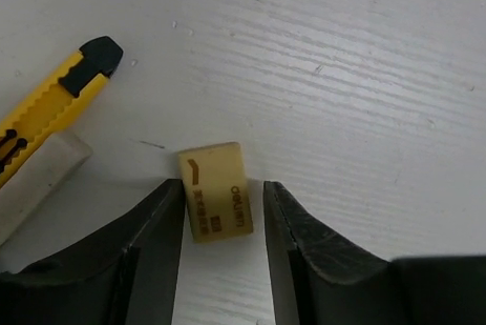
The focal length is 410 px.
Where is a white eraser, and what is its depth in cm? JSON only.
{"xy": [21, 202], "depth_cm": 12.8}
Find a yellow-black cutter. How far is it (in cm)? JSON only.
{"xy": [17, 143], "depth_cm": 13.4}
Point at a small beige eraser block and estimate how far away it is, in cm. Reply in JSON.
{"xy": [216, 193], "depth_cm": 14.4}
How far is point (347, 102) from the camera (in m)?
0.157
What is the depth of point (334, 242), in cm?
8.8
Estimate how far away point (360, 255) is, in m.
0.079
